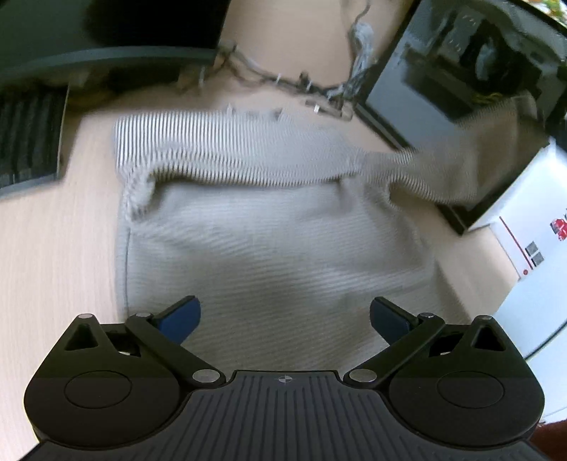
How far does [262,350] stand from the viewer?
0.169 meters

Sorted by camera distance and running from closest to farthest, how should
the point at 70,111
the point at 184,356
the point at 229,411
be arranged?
the point at 229,411
the point at 184,356
the point at 70,111

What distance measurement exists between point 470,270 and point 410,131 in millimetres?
261

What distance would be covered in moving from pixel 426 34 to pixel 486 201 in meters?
0.312

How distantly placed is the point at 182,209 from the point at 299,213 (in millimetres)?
109

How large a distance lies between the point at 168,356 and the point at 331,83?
57.6 centimetres

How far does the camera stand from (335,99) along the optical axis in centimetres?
50.1

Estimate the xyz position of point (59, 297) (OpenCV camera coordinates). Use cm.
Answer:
(-17.1, 5.0, 14.7)

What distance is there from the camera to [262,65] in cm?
41.8

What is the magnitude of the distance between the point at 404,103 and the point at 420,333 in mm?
467

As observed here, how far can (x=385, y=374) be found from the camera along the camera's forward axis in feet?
0.199

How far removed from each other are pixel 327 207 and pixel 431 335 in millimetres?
206

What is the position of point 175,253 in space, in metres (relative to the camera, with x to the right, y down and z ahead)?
(-0.084, 0.017, 0.198)

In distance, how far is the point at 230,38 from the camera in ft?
1.131

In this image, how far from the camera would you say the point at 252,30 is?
35.0 cm

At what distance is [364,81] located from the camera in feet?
1.599

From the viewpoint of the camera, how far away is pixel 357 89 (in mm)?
510

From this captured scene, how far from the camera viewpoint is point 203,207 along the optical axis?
0.231 meters

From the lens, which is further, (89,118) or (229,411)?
(89,118)

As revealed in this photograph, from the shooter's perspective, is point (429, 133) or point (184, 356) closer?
point (184, 356)

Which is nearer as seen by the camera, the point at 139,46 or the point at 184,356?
the point at 184,356

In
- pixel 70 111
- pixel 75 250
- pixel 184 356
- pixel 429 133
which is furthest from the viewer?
pixel 429 133

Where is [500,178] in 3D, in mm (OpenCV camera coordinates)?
(313, -78, 286)
